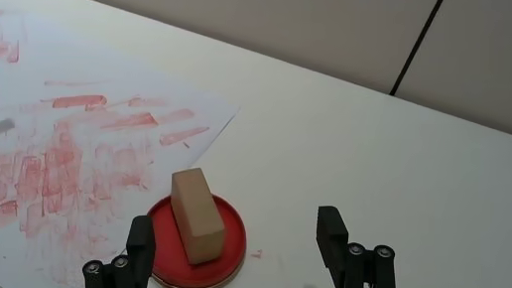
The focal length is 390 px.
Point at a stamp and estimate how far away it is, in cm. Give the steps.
Position in the image: (197, 213)
Edge pixels: (184, 171), (211, 260)
Span in the image = sqrt((211 - 184)^2 + (260 - 171)^2) = 93 px
Physical span ≈ 5.5 cm
Depth = focal length * physical span / span in the image = 390 * 5.5 / 93 = 23.1 cm
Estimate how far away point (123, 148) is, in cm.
29.5
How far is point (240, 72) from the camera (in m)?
0.388
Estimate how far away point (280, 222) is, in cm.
27.0
